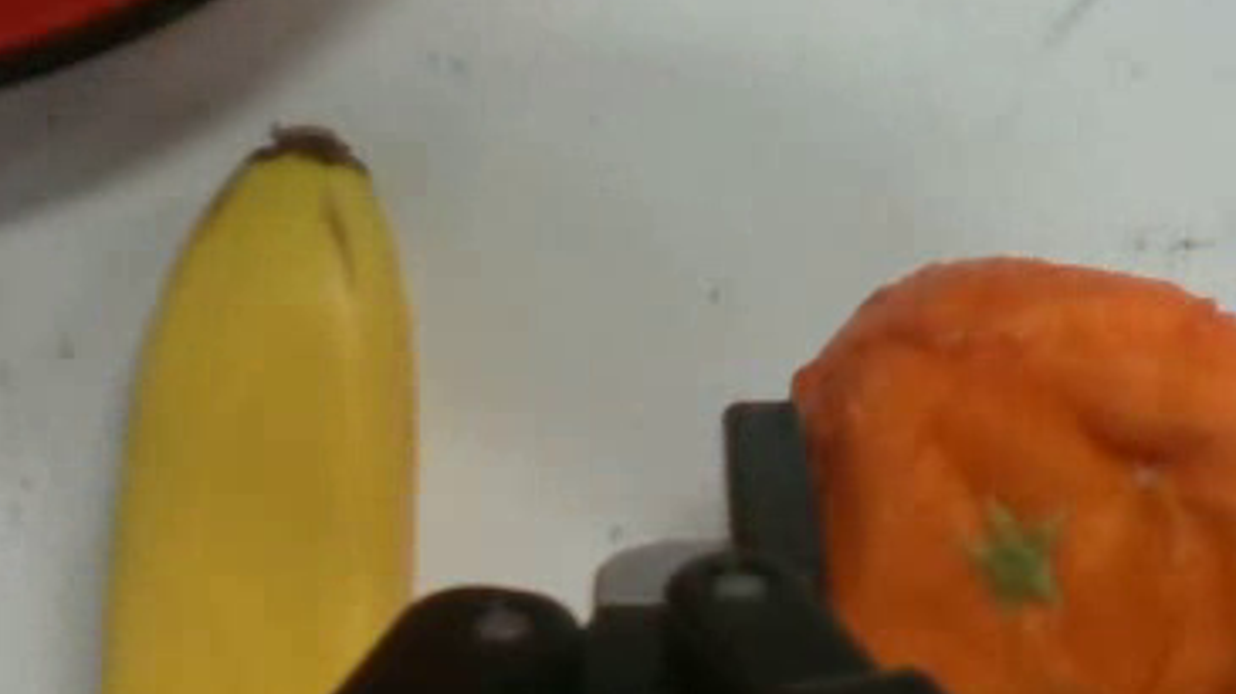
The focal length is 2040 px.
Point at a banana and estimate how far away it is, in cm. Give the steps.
Pixel: (265, 506)
Edge pixels: (120, 519), (410, 550)
Span in the image = √((410 - 120)² + (550 - 519)²) = 292 px
Real span ≈ 3.6 cm
Distance from the camera = focal length × real span / span in the image = 2040 × 3.6 / 292 = 25.2 cm
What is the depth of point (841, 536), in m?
0.16
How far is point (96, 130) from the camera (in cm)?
29.3
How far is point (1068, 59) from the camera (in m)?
0.29
